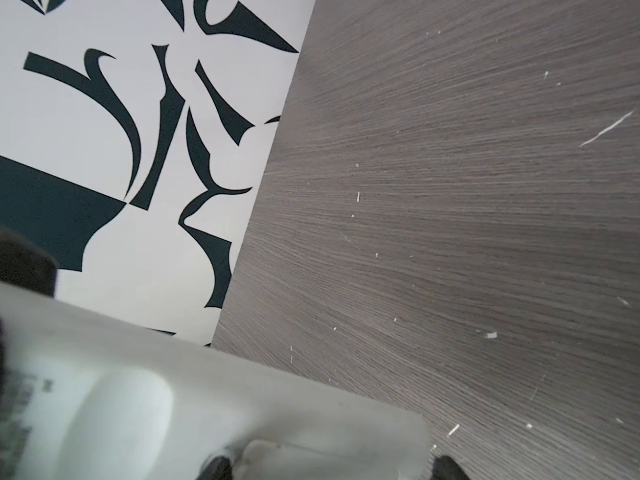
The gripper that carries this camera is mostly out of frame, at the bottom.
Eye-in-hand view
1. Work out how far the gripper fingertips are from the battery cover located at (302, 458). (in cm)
1.3 cm
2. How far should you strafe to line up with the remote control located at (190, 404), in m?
0.037 m left
